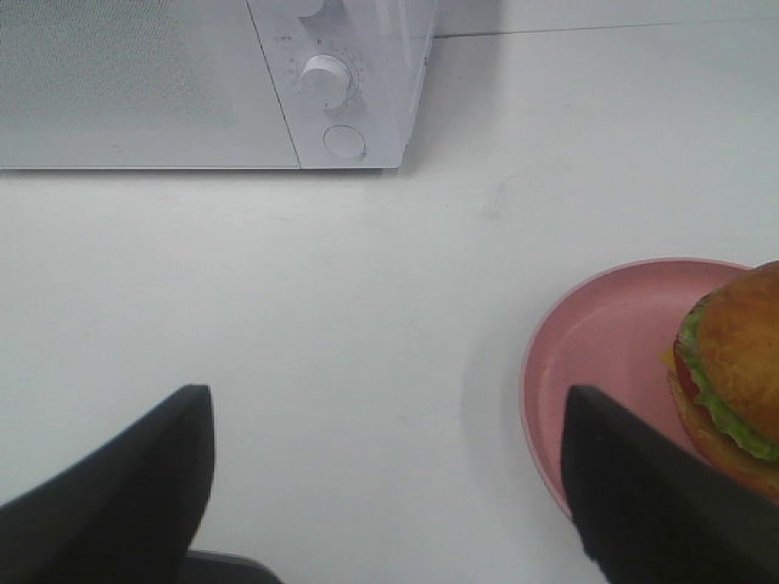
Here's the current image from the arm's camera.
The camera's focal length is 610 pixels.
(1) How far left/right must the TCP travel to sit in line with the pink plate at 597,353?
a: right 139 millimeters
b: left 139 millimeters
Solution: a
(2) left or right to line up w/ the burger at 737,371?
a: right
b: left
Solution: a
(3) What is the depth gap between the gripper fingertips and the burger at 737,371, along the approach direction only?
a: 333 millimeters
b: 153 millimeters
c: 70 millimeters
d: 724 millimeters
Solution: b
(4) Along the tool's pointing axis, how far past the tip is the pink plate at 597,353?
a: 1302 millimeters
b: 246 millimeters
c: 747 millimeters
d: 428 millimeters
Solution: b
